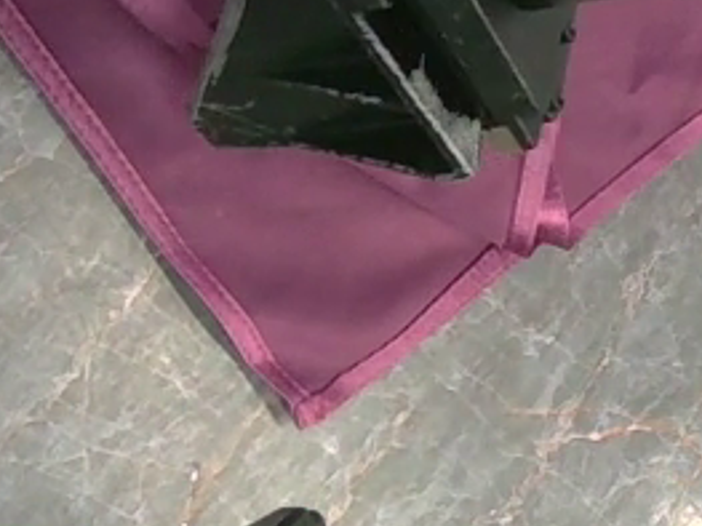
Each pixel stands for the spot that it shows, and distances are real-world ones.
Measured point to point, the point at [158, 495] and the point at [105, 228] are 7 cm apart.
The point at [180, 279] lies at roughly 34 cm from the camera.
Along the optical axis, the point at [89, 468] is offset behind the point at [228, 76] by 5 cm.
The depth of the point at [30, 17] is 33 cm.
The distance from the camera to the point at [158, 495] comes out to 34 cm.
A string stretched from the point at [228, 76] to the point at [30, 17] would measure 7 cm.
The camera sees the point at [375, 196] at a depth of 37 cm.
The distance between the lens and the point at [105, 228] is 33 cm.
